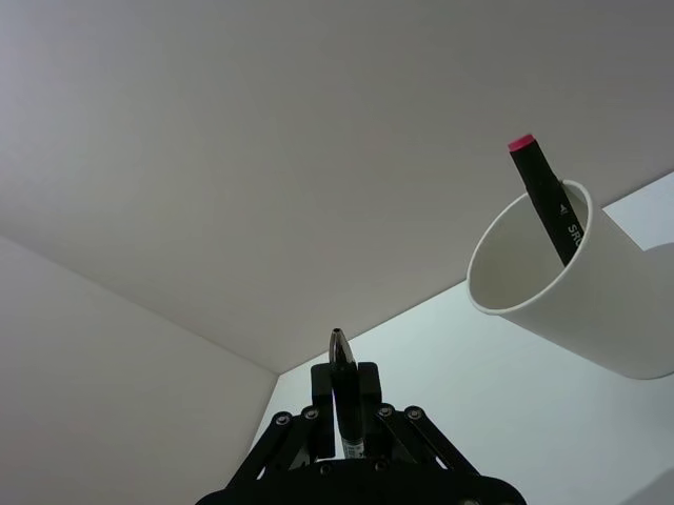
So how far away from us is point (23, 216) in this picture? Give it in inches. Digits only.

27.0

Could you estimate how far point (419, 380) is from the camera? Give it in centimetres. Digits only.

47.8

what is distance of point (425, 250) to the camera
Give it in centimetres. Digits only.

47.1

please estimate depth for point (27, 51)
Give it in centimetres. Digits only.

40.4

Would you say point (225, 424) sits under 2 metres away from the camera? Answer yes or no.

Yes.

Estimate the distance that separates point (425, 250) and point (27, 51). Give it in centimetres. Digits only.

45.5

